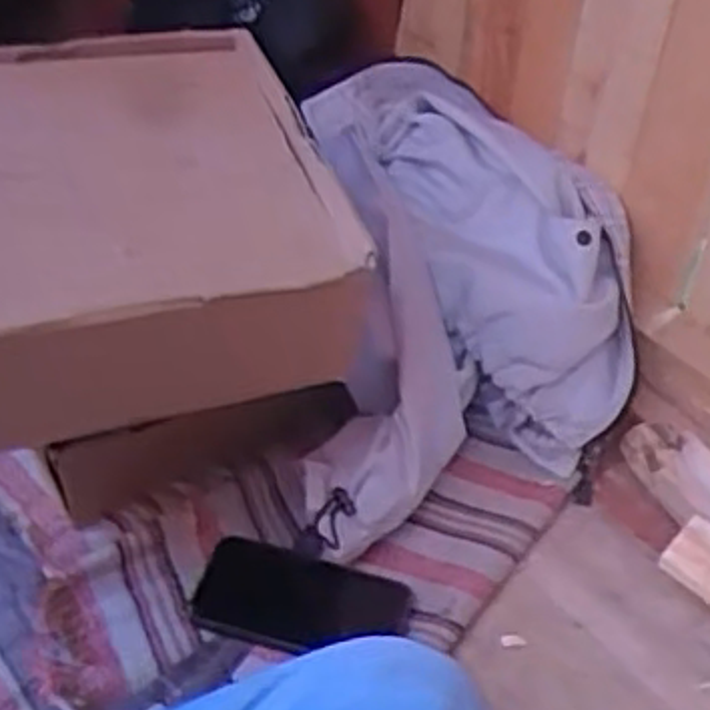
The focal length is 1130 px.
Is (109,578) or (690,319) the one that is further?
(690,319)

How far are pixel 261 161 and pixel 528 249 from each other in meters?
0.273

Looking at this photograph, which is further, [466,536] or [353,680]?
[466,536]

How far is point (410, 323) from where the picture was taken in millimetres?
876

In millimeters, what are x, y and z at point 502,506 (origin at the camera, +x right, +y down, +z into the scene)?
(115, 118, 873)

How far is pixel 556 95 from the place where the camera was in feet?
3.270

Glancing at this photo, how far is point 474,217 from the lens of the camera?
948mm

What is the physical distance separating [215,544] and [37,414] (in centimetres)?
23.6

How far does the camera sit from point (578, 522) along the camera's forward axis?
868mm

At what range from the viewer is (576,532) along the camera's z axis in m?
0.862

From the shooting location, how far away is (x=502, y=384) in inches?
35.03

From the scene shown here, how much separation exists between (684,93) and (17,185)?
52.4cm

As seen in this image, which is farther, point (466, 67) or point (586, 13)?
point (466, 67)

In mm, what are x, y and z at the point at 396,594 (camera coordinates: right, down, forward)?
(30, 171, 812)

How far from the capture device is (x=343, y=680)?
52.4 cm

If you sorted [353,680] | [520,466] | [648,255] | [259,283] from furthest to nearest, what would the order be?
[648,255], [520,466], [259,283], [353,680]

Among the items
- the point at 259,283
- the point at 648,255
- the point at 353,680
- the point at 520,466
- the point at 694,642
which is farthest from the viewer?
the point at 648,255

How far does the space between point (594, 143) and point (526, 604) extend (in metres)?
0.418

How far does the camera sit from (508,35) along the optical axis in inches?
39.60

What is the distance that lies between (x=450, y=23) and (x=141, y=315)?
56.1 cm

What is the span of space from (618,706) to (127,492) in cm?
42.5

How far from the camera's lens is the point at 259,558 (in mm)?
839

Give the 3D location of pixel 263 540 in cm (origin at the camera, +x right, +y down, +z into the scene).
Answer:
(-6.8, 14.0, 86.8)
